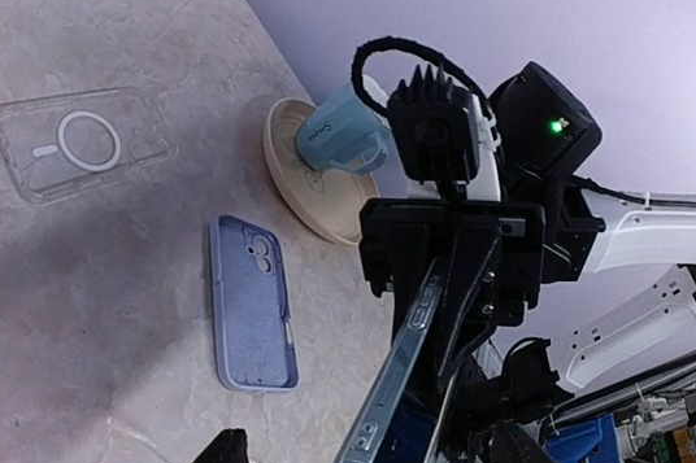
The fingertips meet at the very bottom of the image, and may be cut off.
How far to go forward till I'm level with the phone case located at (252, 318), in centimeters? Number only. 22.8
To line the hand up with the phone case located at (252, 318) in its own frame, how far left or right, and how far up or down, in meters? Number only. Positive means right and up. (-0.091, -0.141)
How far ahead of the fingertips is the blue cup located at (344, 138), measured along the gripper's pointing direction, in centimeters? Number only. 42.6
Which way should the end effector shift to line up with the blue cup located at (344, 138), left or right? left
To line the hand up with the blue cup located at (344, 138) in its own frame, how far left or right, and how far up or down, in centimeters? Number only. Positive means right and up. (-2.1, -4.8)
